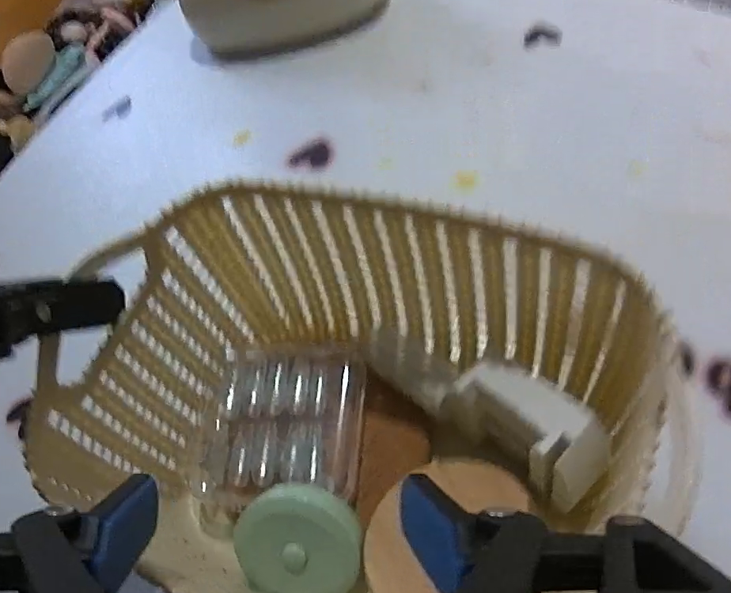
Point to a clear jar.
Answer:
(292,424)

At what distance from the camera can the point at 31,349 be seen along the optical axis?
0.332 m

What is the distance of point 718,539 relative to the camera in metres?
0.194

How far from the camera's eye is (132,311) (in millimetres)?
218

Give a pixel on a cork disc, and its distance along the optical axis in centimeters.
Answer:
(395, 436), 24.2 centimeters

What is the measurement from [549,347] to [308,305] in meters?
0.104

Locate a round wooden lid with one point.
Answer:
(467, 497)

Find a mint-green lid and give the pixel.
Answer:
[297,544]

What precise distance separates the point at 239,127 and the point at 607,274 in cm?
31.0

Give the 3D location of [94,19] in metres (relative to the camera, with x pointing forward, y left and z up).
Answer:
(0.991, 0.517, 0.567)

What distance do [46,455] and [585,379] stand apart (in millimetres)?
198

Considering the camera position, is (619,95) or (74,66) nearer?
(619,95)

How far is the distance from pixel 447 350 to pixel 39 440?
6.28 inches

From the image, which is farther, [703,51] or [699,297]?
[703,51]

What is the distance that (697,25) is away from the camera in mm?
375

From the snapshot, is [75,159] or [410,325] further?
[75,159]

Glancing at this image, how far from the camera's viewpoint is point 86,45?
0.941 metres

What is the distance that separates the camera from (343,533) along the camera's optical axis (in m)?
0.197

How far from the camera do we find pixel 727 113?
0.319 meters

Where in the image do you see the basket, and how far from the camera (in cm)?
(430, 273), 21.3 cm

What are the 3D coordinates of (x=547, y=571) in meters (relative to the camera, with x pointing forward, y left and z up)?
(0.082, -0.030, -0.042)

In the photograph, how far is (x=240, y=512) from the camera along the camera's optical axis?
22.9 centimetres
